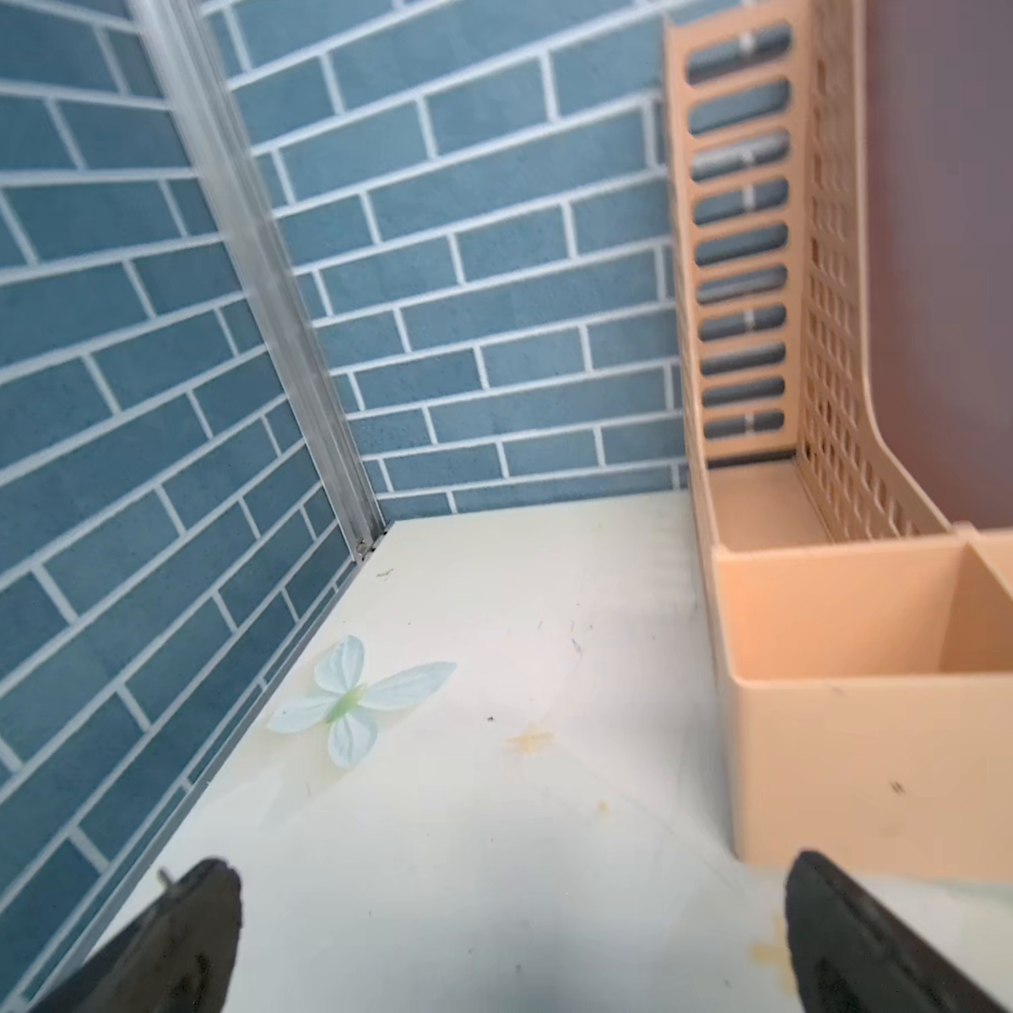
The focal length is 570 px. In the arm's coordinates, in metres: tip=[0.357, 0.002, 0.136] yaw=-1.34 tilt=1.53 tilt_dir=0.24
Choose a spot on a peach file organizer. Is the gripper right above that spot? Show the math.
Peach file organizer: pixel (901, 729)
Where the gripper would land: below the picture
Error right in the picture ≈ 0.098 m
Error up in the picture ≈ 0.052 m
Picture right, in the arm's axes = (cos(yaw), sin(yaw)) = (cos(-1.34), sin(-1.34)) = (0.229, -0.973)
Picture up, in the arm's axes = (-sin(yaw), cos(yaw)) = (0.973, 0.229)
Move = error right · picture right + error up · picture up = 0.098 · (0.229, -0.973) + 0.052 · (0.973, 0.229) = (0.073, -0.083) m
Target = tip + move = (0.357, 0.002) + (0.073, -0.083) = (0.430, -0.081) m
Length of the move = √(0.073² + (-0.083)²) = 0.111 m
Lined up (within 0.02 m)? 0.111 ≥ 0.02, so no
